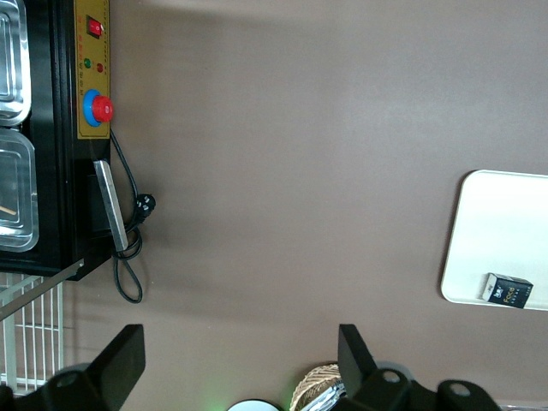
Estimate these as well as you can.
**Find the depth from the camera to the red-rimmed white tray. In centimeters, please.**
I can't find the red-rimmed white tray in this picture.

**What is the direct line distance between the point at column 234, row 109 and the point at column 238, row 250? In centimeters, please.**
The estimated distance from the point at column 238, row 250 to the point at column 234, row 109 is 25.9 cm.

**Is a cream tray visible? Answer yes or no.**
yes

